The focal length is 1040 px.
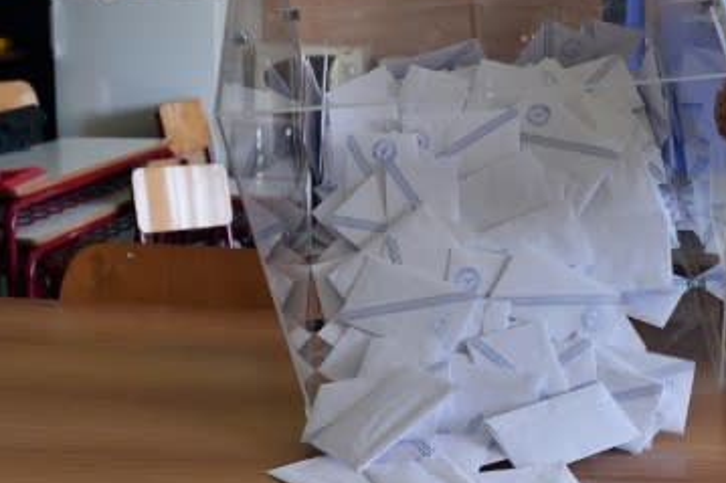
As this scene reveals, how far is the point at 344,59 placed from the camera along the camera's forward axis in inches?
40.7

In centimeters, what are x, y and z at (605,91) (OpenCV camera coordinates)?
(22, -13, 91)

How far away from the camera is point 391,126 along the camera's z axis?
919mm

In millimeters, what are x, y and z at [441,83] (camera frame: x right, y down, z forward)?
(73, -146, 955)

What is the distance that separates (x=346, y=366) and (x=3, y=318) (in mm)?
528

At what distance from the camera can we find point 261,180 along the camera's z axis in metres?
0.86

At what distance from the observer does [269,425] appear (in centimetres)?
94

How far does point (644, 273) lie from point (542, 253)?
90mm

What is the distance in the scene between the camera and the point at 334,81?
3.29ft

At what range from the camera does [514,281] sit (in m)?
0.88

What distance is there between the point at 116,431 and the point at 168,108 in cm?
320

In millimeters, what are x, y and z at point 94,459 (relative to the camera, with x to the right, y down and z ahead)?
(-216, 175, 881)

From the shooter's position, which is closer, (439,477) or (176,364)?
(439,477)

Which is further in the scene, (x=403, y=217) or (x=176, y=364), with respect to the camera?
(x=176, y=364)

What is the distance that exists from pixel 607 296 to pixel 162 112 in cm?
330

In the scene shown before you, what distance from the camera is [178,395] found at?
1016 mm

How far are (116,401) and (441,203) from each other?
0.36 m

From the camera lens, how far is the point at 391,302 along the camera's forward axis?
0.88 metres

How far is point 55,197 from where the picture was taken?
10.0ft

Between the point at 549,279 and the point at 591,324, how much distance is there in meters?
0.06

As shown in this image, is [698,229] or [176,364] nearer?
[698,229]
